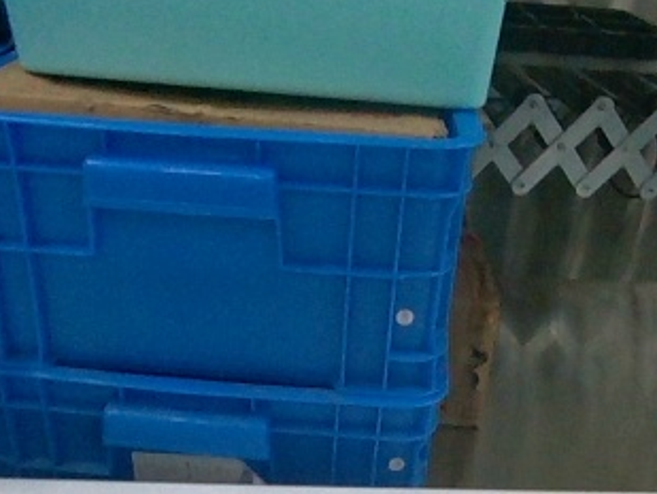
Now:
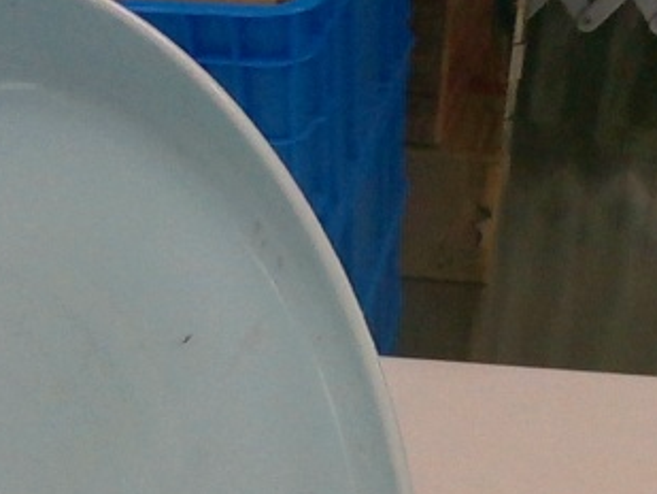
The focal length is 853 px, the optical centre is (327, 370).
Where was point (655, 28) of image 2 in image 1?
[581, 192]
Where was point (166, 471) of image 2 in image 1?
out of view
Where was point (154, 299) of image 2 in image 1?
out of view
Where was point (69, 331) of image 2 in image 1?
out of view
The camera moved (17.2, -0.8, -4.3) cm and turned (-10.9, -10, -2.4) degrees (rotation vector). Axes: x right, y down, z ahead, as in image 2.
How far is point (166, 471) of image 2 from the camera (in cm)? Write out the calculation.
In image 1: out of view, so can't triangulate
Depth by eye ≈ 12.0 cm
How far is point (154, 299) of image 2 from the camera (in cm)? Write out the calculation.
In image 1: out of view, so can't triangulate
Depth by eye ≈ 12.1 cm
